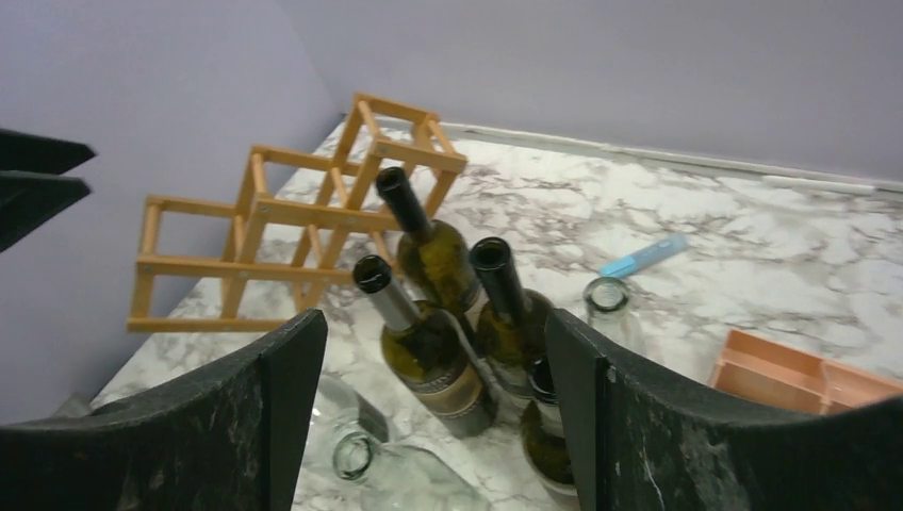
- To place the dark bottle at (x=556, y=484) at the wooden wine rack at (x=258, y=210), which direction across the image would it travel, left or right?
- Left
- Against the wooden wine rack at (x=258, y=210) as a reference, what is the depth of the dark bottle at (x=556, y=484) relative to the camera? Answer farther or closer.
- Closer
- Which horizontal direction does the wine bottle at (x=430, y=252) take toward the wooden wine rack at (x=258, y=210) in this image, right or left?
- Left
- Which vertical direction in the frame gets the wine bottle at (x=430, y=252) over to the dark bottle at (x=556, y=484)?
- Down
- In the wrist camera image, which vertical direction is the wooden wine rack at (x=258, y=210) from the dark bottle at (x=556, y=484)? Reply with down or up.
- Up
